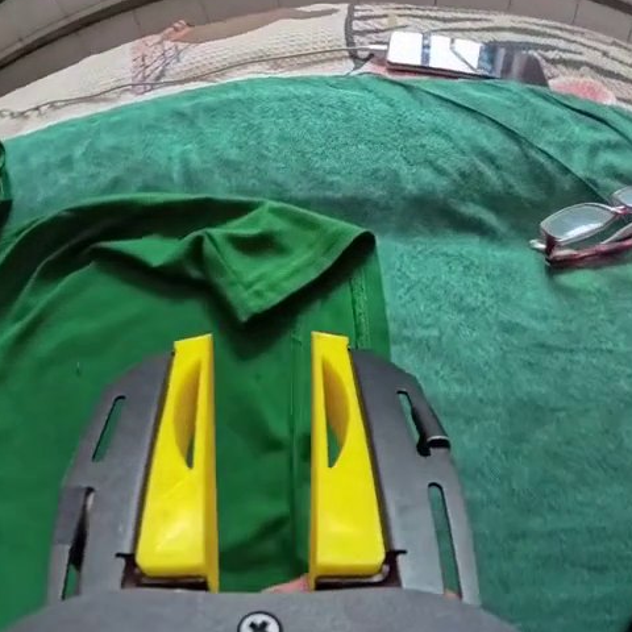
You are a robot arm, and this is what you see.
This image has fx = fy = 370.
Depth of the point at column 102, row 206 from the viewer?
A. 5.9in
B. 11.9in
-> B
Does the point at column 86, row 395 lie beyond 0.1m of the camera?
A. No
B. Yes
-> B
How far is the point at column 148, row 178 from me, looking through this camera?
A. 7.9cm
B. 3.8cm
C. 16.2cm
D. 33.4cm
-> D
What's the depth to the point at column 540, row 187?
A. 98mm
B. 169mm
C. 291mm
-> C
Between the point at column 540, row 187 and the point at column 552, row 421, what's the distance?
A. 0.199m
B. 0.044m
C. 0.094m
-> A
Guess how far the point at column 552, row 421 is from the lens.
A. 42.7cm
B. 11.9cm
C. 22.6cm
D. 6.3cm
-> C
